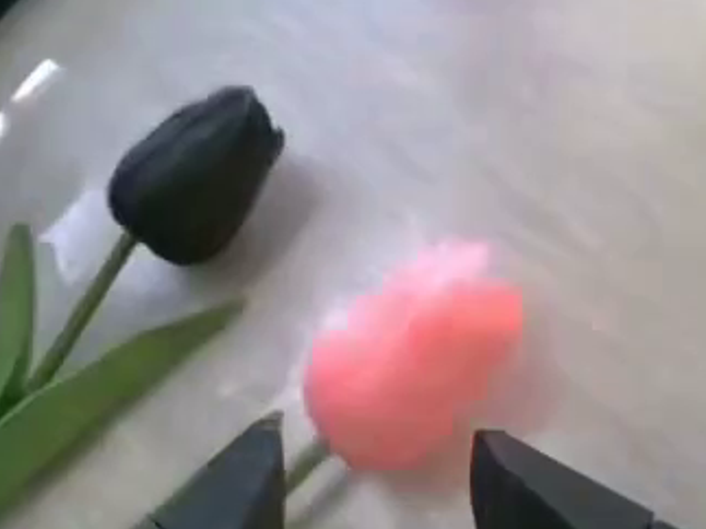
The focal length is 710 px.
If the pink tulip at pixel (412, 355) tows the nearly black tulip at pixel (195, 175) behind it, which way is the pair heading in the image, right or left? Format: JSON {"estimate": "right"}
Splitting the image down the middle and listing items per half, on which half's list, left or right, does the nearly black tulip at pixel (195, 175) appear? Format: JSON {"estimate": "left"}
